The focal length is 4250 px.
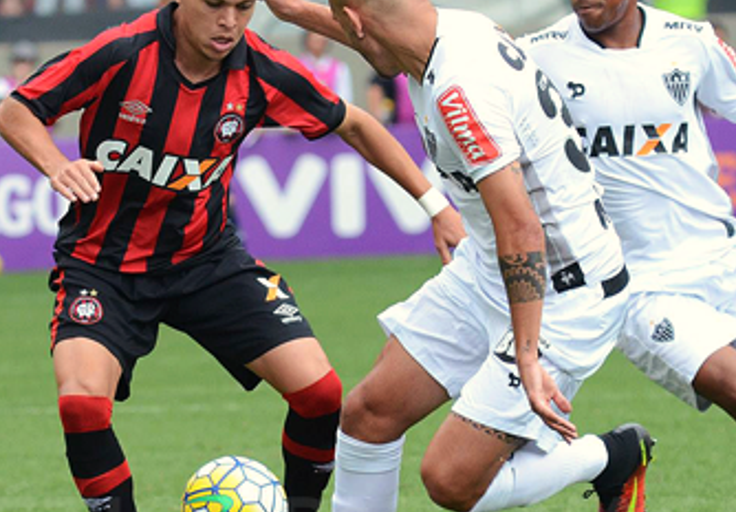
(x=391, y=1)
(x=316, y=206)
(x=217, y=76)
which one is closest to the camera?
(x=391, y=1)

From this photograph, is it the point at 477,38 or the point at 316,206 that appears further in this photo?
the point at 316,206

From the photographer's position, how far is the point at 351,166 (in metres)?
36.4

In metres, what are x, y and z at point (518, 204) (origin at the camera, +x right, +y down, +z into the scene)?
(0.35, -0.12, 9.93)

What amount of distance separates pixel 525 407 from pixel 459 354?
0.53 meters

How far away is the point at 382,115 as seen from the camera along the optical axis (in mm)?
38569

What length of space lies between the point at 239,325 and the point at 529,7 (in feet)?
90.3

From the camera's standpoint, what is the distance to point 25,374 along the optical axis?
24.2m

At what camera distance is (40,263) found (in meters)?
36.4

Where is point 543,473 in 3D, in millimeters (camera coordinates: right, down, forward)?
(461, 572, 11203)

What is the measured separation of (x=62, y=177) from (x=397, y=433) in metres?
1.12

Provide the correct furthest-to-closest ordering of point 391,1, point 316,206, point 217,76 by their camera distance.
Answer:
point 316,206
point 217,76
point 391,1

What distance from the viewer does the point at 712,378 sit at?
11.9 m

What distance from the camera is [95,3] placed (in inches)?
1554

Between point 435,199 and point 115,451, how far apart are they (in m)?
1.41

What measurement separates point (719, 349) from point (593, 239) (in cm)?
126

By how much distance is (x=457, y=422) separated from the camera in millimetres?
10893

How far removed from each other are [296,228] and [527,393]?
1057 inches

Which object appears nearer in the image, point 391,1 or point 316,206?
point 391,1

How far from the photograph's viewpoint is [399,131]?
37.4 metres

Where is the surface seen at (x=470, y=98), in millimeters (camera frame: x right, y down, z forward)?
(241, -371, 10014)

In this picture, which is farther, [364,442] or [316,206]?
[316,206]

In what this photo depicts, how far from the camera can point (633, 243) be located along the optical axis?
41.7 feet
